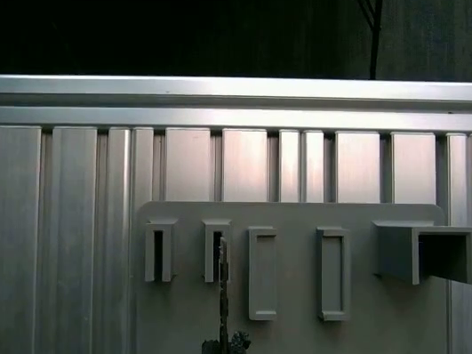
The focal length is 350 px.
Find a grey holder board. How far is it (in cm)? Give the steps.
Position in the image: (396, 326)
Edge pixels: (135, 299), (446, 302)
Size in pixels = √((446 - 135)² + (302 - 299)²) = 311 px
True size ≈ 21.0 cm
Distance from the camera = focal length · true size / size in pixels = 350 · 21.0 / 311 = 23.6 cm
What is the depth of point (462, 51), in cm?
108.9
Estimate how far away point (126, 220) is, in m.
0.24
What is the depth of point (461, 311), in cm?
24.0
